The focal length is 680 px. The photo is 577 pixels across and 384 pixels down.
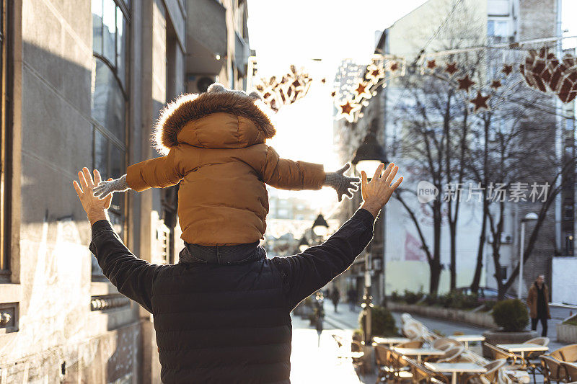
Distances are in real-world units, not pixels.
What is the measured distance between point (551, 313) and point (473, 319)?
916 centimetres

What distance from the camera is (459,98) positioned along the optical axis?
100ft

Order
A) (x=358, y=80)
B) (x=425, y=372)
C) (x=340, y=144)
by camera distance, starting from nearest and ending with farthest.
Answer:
1. (x=425, y=372)
2. (x=358, y=80)
3. (x=340, y=144)

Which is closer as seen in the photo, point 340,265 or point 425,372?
point 340,265

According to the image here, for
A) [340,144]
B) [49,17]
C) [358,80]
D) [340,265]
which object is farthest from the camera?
[340,144]

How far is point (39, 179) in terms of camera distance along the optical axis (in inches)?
222

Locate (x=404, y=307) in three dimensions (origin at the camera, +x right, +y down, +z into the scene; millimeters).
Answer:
(6617, 6556, 38875)

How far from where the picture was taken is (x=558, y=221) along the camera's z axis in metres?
27.4

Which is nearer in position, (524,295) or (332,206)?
(524,295)

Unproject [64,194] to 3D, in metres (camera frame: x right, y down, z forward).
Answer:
(-2.10, 0.03, 6.42)

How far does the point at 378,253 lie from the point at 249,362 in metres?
43.8

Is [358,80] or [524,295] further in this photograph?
[524,295]

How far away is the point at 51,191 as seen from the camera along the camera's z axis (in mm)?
5992

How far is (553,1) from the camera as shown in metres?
26.0

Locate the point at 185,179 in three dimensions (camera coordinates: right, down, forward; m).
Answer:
(-0.37, -0.05, 2.43)

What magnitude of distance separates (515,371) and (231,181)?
982 cm

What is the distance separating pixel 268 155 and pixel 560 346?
59.4 ft

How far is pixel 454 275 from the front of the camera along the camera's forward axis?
35.8 metres

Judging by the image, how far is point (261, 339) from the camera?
7.53 ft

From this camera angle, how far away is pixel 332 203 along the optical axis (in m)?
49.0

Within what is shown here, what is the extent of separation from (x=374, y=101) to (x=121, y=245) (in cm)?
4418

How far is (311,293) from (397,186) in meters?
0.56

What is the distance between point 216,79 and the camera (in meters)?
17.2
